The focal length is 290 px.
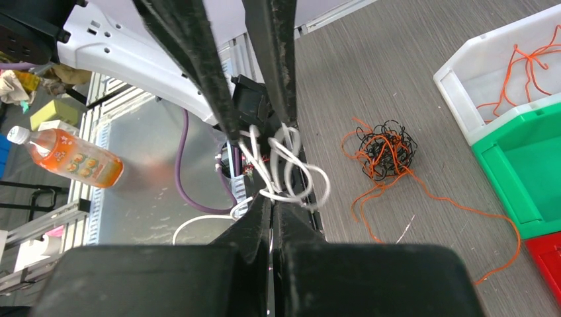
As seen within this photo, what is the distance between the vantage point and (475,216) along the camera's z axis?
1.168 feet

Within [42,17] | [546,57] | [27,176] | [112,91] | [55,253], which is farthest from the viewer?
[27,176]

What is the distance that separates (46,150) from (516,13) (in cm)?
82.5

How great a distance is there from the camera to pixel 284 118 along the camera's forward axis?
130 mm

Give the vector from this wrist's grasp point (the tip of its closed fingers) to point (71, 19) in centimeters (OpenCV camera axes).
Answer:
(-21.3, -16.8, 14.8)

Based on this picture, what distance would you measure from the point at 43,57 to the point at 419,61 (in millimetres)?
510

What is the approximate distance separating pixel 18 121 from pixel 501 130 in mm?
3949

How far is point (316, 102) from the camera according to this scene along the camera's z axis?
52.0cm

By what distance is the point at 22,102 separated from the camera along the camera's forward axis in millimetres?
3020

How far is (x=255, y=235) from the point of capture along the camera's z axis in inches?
3.38

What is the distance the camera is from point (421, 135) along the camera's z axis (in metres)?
0.421

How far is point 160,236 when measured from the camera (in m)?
0.543

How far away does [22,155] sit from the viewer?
263.2 cm

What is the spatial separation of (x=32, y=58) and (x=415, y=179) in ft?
1.589

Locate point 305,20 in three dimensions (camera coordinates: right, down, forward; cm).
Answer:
(6.3, -31.6, 63.7)

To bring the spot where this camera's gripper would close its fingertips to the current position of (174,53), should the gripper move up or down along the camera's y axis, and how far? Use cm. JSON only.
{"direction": "up", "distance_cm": 6.9}

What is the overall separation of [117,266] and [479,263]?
0.414 metres

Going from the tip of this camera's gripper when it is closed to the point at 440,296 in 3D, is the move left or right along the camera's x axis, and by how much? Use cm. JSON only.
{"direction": "right", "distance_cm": 2.1}

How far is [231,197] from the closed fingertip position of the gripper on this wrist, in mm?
370

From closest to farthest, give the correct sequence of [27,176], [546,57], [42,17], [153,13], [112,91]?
[153,13]
[42,17]
[546,57]
[112,91]
[27,176]

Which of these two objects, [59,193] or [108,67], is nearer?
[108,67]

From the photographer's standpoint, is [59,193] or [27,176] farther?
[27,176]

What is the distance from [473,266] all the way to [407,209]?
97 mm

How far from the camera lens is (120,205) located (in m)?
0.621

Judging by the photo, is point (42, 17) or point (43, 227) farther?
point (43, 227)

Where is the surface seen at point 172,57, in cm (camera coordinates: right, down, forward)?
(-5.0, -5.0, 13.7)

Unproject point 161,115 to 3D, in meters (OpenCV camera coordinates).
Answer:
(-0.277, -0.111, 0.681)
